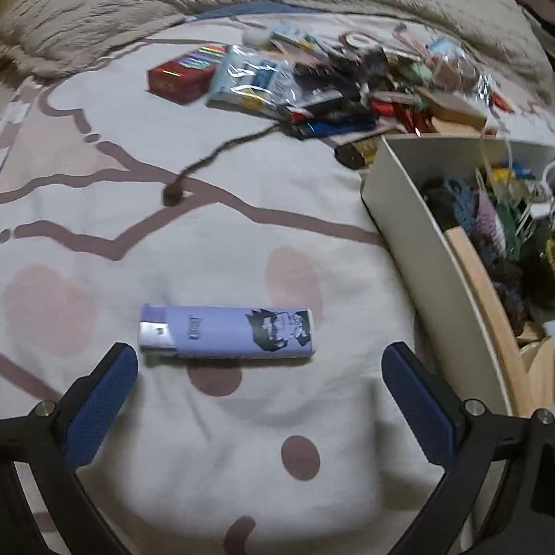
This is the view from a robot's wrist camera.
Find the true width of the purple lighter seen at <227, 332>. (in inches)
1 inch

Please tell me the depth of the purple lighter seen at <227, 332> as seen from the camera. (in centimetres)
12 centimetres

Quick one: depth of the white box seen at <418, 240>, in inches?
5 inches

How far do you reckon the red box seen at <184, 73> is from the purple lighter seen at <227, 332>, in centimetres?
23 centimetres

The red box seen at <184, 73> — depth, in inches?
9 inches

